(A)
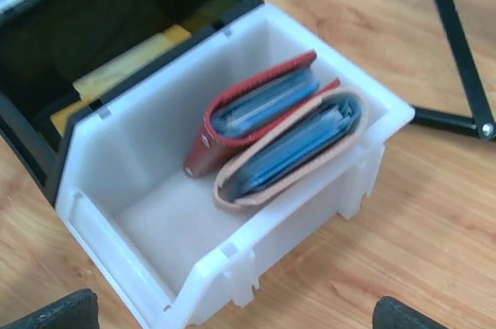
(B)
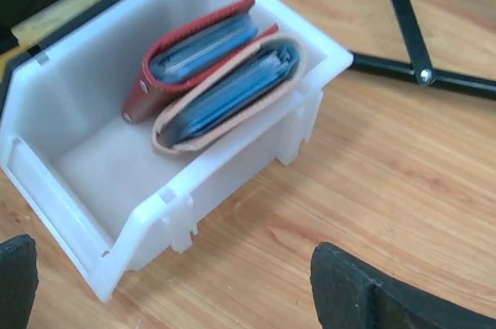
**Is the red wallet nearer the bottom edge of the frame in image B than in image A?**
no

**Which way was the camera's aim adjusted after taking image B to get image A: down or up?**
up

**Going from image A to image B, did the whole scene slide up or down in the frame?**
up

